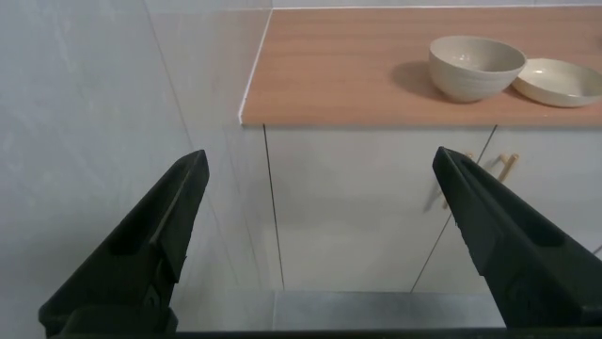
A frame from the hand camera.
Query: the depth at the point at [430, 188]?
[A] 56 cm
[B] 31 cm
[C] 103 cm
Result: A
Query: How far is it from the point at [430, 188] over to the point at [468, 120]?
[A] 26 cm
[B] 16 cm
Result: B
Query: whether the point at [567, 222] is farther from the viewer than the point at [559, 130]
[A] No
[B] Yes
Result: B
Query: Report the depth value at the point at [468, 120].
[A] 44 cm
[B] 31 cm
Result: A
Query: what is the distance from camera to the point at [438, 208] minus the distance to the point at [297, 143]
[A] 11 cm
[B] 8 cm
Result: A
